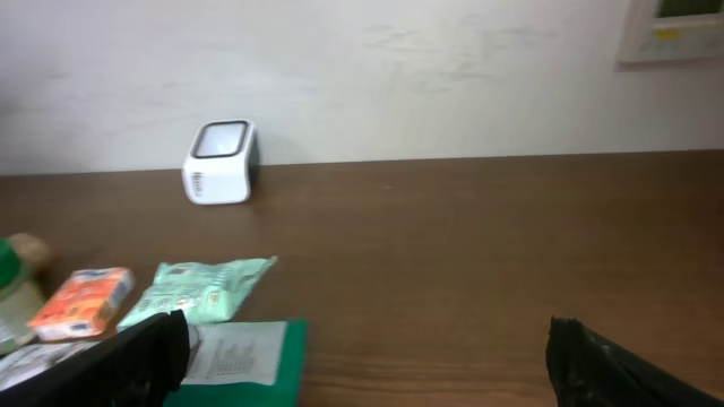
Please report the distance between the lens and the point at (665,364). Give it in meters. 0.265 m
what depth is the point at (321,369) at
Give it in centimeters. 28.2 cm
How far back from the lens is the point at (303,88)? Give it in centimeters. 58.1 cm
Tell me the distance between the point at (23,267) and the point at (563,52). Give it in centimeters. 68.0 cm
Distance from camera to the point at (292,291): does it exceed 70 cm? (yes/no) No
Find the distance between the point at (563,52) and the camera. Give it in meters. 0.521 m
